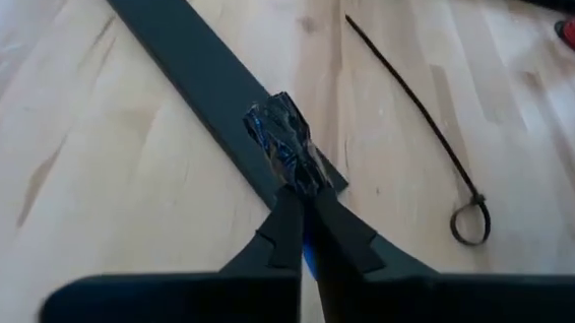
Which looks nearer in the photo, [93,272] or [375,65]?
[93,272]

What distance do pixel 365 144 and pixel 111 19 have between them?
0.211m

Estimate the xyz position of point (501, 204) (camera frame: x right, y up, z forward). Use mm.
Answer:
(157, -32, 245)

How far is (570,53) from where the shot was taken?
377mm

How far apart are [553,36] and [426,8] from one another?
168 millimetres

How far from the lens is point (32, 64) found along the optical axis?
0.681 ft

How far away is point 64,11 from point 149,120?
11.6 centimetres

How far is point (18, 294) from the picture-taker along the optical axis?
148 millimetres

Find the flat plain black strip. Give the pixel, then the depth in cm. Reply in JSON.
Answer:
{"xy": [189, 74], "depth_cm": 22.9}

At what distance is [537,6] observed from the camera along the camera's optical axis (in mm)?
416

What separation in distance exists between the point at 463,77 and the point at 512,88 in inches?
2.12

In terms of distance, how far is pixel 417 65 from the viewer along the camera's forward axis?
301mm

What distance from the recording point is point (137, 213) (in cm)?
17.9

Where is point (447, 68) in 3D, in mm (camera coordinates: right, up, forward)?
(149, 87, 309)

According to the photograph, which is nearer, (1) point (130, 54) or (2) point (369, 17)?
(1) point (130, 54)

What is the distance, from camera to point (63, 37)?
0.732 feet

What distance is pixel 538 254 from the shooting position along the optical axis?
9.12 inches

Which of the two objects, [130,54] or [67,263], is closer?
[67,263]
